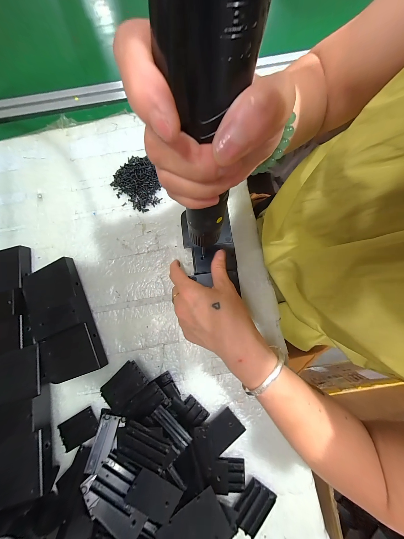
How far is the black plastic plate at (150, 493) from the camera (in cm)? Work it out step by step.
Opposite edges: (133, 483), (174, 510)
Real span ≈ 5.4 cm
Span in the image = √((174 − 133)² + (510 − 483)²) = 49 px
Focal length ≈ 190 px
Distance from the camera = focal length × real span ÷ span in the image = 190 × 5.4 ÷ 49 = 20.9 cm
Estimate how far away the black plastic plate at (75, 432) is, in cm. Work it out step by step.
Opposite edges: (61, 441), (97, 419)
Real span ≈ 5.6 cm
Span in the image = √((97 − 61)² + (441 − 419)²) = 42 px
Distance from the camera = focal length × real span ÷ span in the image = 190 × 5.6 ÷ 42 = 25.3 cm
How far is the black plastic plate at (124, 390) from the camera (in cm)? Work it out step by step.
Opposite edges: (107, 404), (141, 370)
Real span ≈ 6.4 cm
Span in the image = √((141 − 107)² + (404 − 370)²) = 48 px
Distance from the camera = focal length × real span ÷ span in the image = 190 × 6.4 ÷ 48 = 25.3 cm
